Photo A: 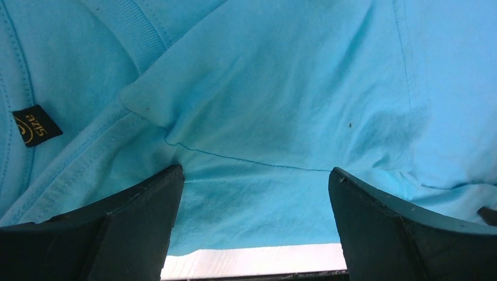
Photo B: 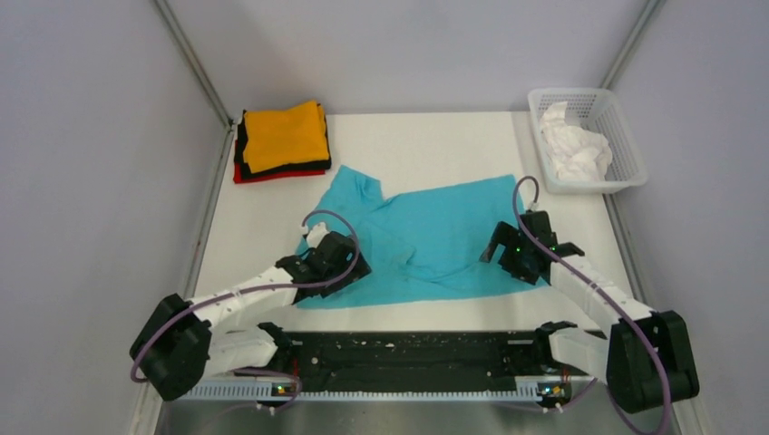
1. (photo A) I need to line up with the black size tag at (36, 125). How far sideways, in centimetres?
10 cm to the left
